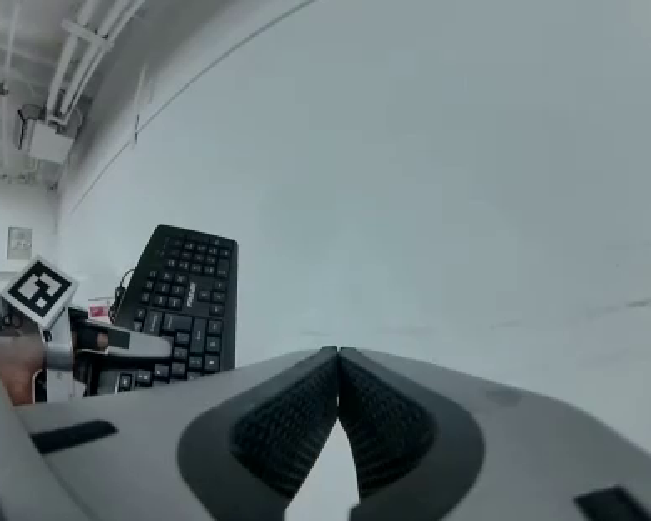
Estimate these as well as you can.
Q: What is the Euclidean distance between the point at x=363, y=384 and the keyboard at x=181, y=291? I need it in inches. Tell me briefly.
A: Estimated: 13.3 inches.
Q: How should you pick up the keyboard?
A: Grip it by an edge, avoiding the keys.
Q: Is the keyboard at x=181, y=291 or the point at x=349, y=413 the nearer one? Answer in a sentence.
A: The point at x=349, y=413 is the nearer one.
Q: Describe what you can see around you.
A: A black keyboard lies on a plain white surface to the left, with a hand and a second gripper-like device bearing a black-and-white square marker beside it. My own two dark, textured fingers are at the bottom of the view. White pipes and a pale box-shaped fixture are visible up in the top left.
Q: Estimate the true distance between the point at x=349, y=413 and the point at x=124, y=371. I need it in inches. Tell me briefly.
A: roughly 11.4 inches
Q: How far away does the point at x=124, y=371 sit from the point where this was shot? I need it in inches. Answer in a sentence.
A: The depth is 9.6 inches.
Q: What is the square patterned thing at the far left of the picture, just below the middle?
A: A black-and-white fiducial marker.
